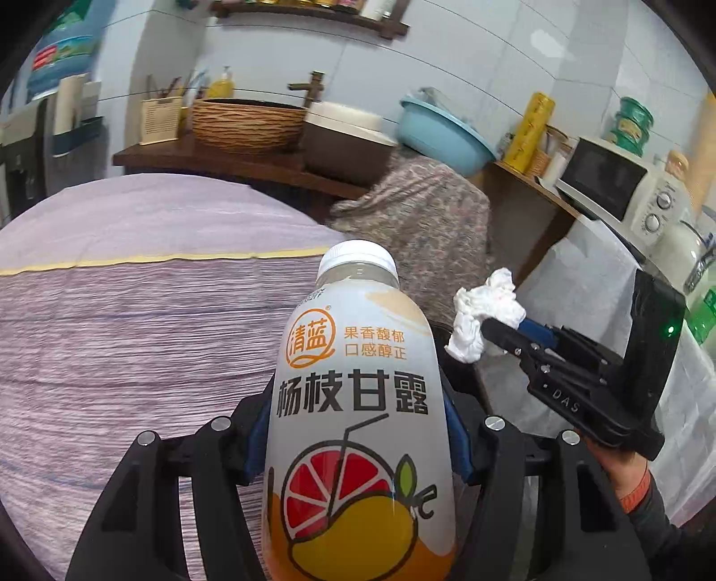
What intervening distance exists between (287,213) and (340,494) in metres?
0.426

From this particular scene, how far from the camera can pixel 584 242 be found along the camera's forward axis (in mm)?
488

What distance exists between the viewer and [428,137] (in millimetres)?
656

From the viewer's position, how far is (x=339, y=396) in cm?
7.4

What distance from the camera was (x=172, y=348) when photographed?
191 millimetres

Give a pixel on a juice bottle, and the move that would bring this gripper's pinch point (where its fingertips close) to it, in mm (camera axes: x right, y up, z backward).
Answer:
[358, 402], offset (0, 7, 58)

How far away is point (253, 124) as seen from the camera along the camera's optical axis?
1.810 feet

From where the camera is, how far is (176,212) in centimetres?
33.0

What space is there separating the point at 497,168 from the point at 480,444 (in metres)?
1.263

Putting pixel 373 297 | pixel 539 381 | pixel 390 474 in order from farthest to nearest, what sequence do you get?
pixel 539 381 → pixel 373 297 → pixel 390 474

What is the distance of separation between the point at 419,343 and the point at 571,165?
97.7cm

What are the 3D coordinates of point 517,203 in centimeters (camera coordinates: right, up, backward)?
(68.7, 42.4, -100.4)

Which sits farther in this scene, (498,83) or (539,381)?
(498,83)

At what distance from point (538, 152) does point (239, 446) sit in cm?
117.3

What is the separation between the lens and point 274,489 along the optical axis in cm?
6.3

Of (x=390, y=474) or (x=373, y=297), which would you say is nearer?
(x=390, y=474)

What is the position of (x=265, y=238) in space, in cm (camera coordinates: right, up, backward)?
(-12.6, 8.3, -35.0)

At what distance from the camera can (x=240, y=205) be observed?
395 mm
